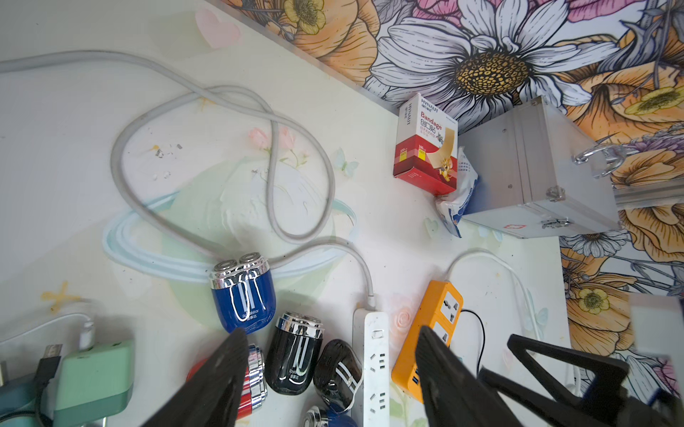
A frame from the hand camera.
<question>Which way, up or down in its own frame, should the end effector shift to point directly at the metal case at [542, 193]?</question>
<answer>down</answer>
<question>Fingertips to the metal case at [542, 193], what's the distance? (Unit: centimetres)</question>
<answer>39.3</answer>
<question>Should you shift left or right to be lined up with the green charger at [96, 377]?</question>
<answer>left</answer>
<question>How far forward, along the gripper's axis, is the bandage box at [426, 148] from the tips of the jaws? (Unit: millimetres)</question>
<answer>327</answer>
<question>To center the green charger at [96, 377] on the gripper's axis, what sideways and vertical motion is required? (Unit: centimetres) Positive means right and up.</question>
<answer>[-18.0, -10.2]</answer>
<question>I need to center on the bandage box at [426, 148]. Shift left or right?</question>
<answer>right</answer>
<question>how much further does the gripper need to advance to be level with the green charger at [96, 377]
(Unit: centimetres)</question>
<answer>4.5</answer>
